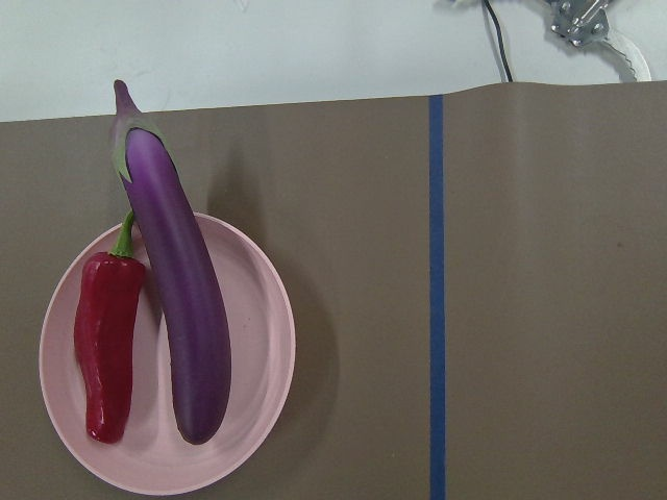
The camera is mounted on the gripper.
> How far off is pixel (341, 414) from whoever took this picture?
approx. 13.5 inches
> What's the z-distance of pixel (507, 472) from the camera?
approx. 12.5 inches
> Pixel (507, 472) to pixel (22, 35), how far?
approx. 27.2 inches
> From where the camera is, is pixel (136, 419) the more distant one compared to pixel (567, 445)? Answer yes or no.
yes
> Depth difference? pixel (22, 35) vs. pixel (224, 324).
approx. 10.5 inches
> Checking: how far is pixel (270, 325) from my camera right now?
approx. 13.9 inches
